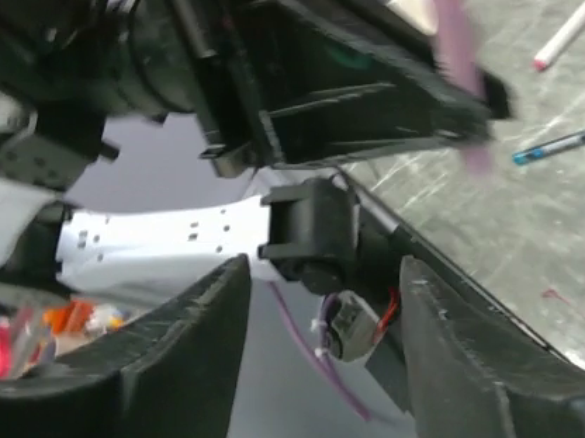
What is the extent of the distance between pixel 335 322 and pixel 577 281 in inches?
9.87

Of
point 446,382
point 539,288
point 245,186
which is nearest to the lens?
point 446,382

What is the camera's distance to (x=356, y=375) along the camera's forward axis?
1.767ft

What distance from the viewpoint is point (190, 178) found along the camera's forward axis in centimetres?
75.6

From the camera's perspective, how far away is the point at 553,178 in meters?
0.445

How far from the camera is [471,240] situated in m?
0.489

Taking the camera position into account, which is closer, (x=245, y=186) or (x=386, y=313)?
(x=386, y=313)

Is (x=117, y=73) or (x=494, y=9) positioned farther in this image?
(x=494, y=9)

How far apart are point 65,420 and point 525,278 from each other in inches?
17.24

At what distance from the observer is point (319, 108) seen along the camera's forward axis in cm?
20.5

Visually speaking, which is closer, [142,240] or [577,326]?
[577,326]

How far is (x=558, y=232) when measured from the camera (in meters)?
0.428

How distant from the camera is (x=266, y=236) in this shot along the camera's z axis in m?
0.451

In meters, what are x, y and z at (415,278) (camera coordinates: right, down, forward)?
(0.028, 0.014, 0.125)

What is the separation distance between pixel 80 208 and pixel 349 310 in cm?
27.6

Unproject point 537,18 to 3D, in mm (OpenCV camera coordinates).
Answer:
(236, -193, 506)

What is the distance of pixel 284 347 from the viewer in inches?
24.95

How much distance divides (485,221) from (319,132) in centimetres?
32.0

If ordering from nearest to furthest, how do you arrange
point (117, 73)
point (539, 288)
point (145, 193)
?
1. point (117, 73)
2. point (539, 288)
3. point (145, 193)

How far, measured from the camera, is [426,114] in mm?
185

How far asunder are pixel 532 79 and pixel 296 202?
0.818 feet

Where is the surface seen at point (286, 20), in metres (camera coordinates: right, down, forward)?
(-0.002, -0.070, 0.192)

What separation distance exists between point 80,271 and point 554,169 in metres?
0.418
